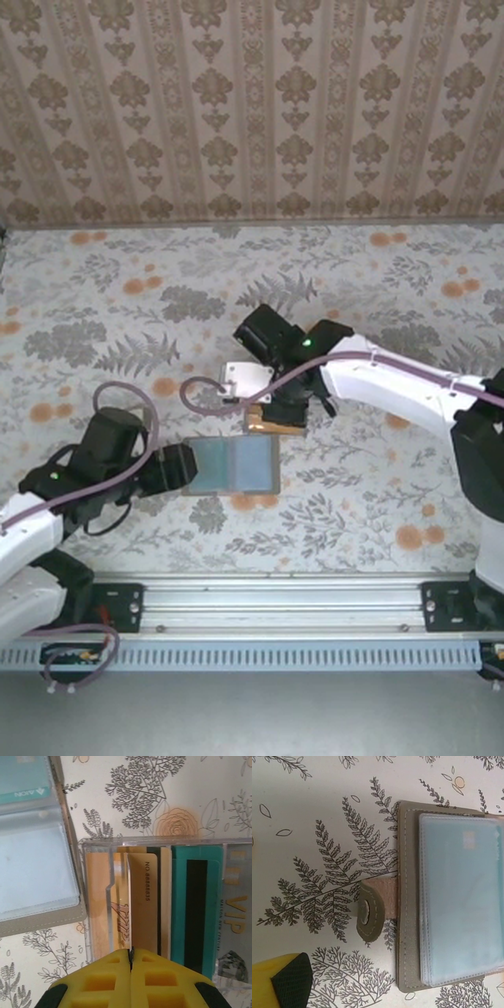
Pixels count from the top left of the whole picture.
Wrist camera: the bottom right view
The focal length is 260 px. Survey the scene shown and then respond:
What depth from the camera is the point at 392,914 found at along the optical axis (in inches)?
5.62

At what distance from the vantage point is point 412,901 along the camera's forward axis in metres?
0.143

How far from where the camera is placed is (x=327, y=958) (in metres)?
0.132

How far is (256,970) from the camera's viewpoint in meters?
0.082

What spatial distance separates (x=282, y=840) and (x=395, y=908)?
6.6 centimetres

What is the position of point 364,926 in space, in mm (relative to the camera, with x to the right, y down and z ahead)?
(-6, 22, 131)

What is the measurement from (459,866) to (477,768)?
69 mm

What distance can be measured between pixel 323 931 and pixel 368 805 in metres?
0.068

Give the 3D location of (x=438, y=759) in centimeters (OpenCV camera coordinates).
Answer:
(3.6, -7.4, 14.8)

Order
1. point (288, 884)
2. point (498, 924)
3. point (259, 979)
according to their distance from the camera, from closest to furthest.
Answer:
point (259, 979) < point (288, 884) < point (498, 924)

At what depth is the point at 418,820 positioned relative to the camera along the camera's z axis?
0.144 meters

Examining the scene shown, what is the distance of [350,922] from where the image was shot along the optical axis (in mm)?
135

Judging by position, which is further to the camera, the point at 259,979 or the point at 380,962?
the point at 380,962

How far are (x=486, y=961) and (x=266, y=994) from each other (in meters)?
0.124

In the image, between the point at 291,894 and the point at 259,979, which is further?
the point at 291,894

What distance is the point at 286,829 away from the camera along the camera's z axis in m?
0.125

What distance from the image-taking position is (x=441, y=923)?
145 mm
